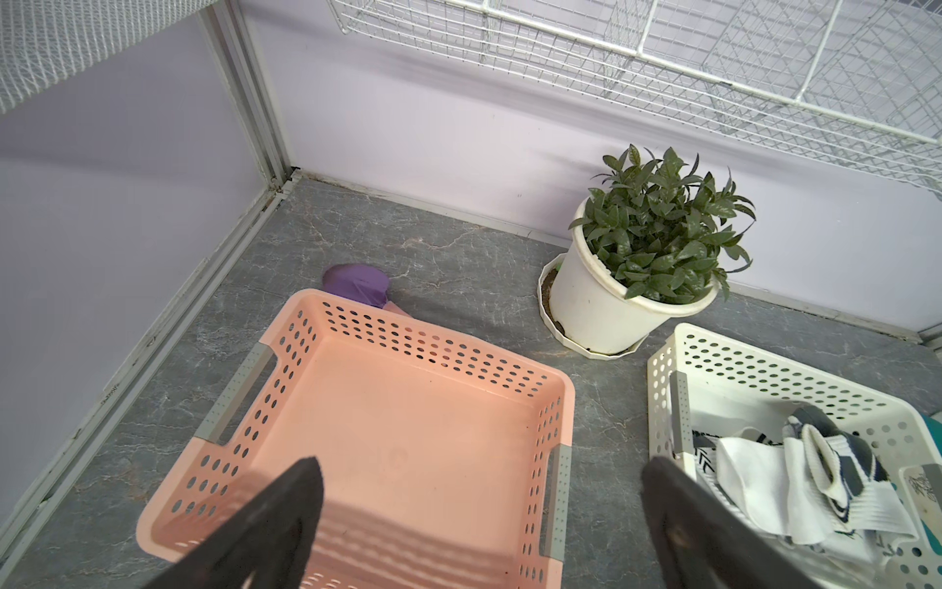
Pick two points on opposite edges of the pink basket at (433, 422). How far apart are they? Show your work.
Real size ≈ 30.1 cm
Opposite edges: (206, 418), (567, 490)
Apparent size = √((567 − 206)² + (490 − 418)²) = 368 px
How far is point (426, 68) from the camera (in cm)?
42.0
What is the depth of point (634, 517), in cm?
35.4
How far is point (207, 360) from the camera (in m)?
0.367
